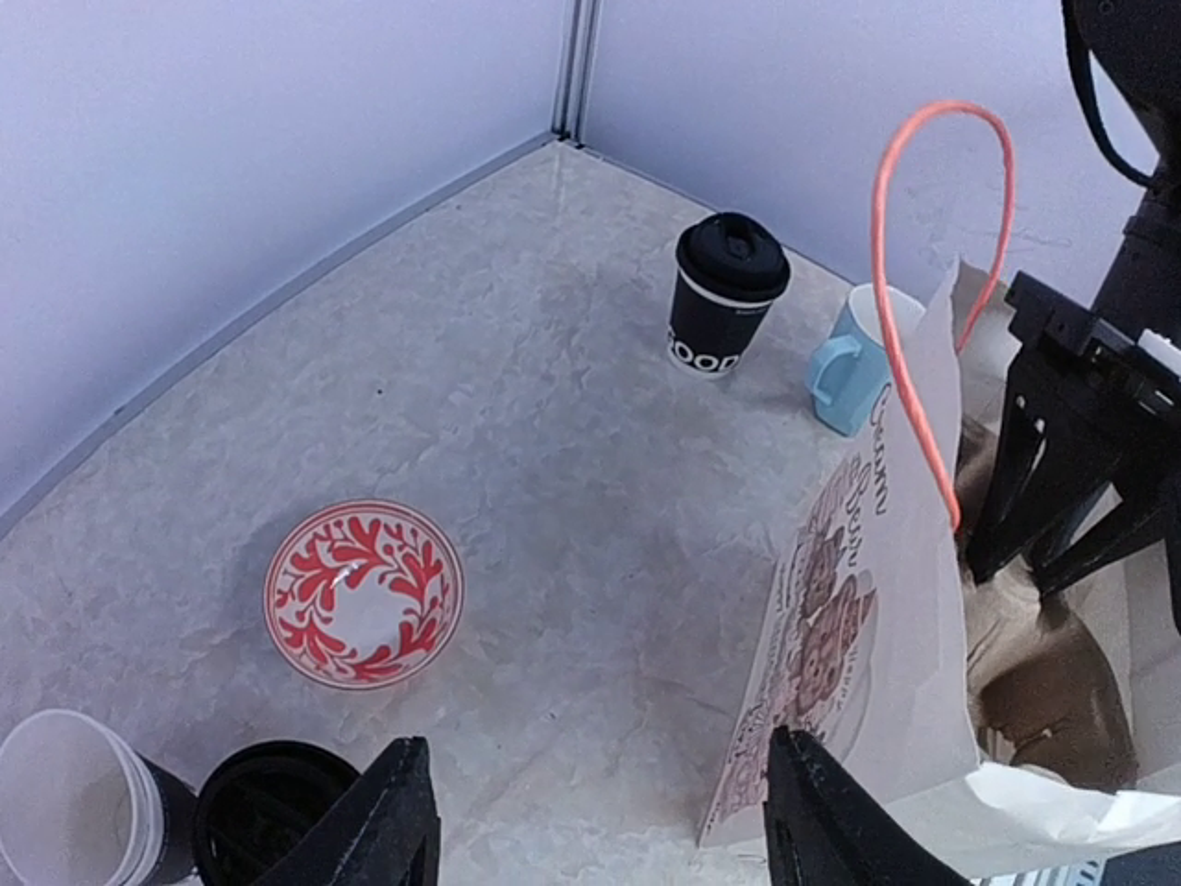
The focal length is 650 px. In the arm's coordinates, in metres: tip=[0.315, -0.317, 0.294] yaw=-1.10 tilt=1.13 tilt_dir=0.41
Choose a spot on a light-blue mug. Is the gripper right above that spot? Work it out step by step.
Light-blue mug: at (846, 368)
Going straight down, the gripper lands at: (537, 849)
Gap right in the picture ≈ 0.220 m
Gap up in the picture ≈ 0.314 m
Picture right, in the arm's axes = (cos(yaw), sin(yaw)) = (cos(-1.10), sin(-1.10)) = (0.454, -0.891)
Picture up, in the arm's axes = (-sin(yaw), cos(yaw)) = (0.891, 0.454)
Move = gap right × picture right + gap up × picture up = 0.220 × (0.454, -0.891) + 0.314 × (0.891, 0.454) = (0.380, -0.053) m
Goal = tip + move = (0.315, -0.317) + (0.380, -0.053) = (0.695, -0.370) m
Distance to move = √(0.380² + (-0.053)²) = 0.384 m
Lined up (within 0.02 m)? 0.384 ≥ 0.02, so no
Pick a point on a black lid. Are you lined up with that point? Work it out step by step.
Black lid: at (727, 253)
Going straight down, the gripper lands at: (537, 849)
Gap right in the picture ≈ 0.122 m
Gap up in the picture ≈ 0.372 m
Picture right, in the arm's axes = (cos(yaw), sin(yaw)) = (cos(-1.10), sin(-1.10)) = (0.454, -0.891)
Picture up, in the arm's axes = (-sin(yaw), cos(yaw)) = (0.891, 0.454)
Move = gap right × picture right + gap up × picture up = 0.122 × (0.454, -0.891) + 0.372 × (0.891, 0.454) = (0.387, 0.060) m
Goal = tip + move = (0.315, -0.317) + (0.387, 0.060) = (0.702, -0.257) m
Distance to move = √(0.387² + 0.060²) = 0.392 m
Lined up (within 0.02 m)? 0.392 ≥ 0.02, so no
